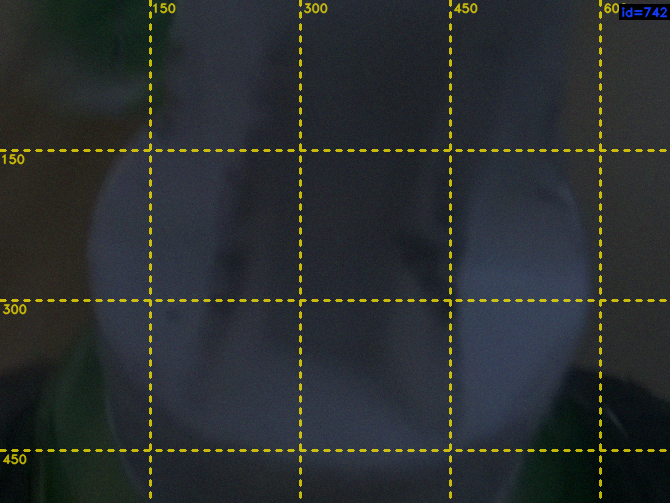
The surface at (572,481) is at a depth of 3.0 inches.
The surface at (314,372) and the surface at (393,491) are 0.3 inches apart.
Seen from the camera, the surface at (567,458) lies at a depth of 3.0 inches.
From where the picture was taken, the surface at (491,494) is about 2.4 inches away.
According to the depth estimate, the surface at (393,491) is 2.2 inches from the camera.
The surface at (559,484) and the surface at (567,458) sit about 0.1 inches from each other.
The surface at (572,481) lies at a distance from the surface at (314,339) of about 1.2 inches.
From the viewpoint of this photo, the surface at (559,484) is 2.9 inches away.
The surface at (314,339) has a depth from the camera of 2.2 inches.
